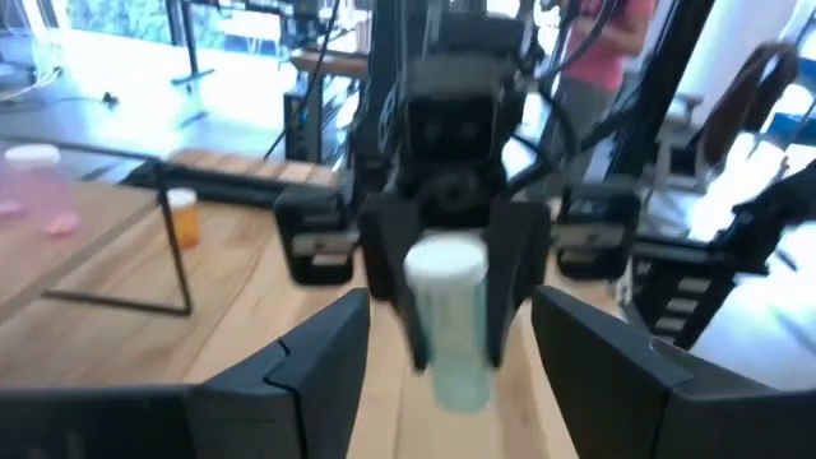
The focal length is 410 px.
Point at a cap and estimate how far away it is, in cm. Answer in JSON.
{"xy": [182, 196], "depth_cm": 52.0}
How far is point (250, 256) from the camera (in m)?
0.54
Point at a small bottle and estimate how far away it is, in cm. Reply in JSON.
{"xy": [446, 259], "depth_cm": 13.5}
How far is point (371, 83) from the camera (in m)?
0.53
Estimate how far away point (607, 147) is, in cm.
56.8
